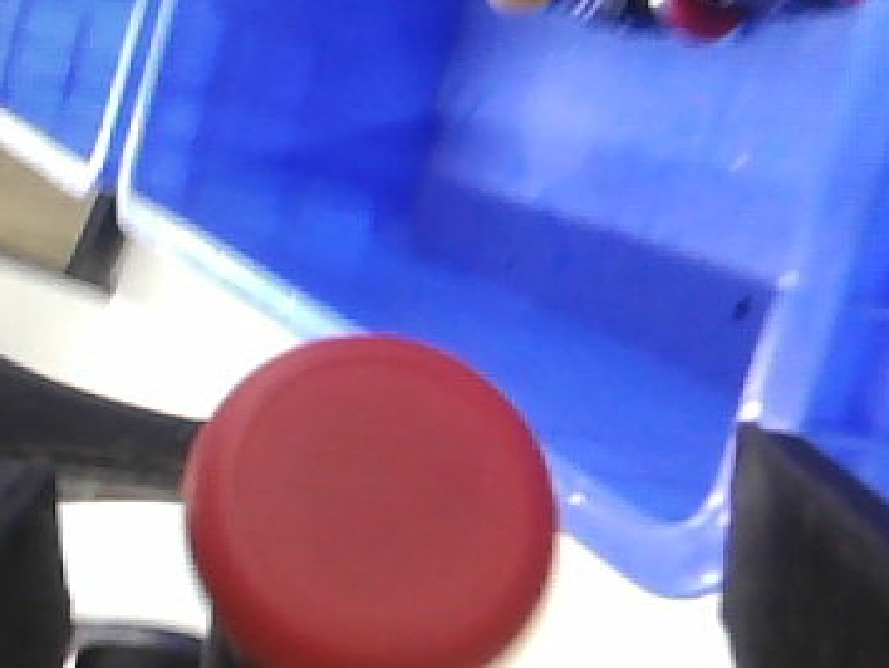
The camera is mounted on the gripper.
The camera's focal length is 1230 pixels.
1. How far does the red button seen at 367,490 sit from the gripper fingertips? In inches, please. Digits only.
0.4
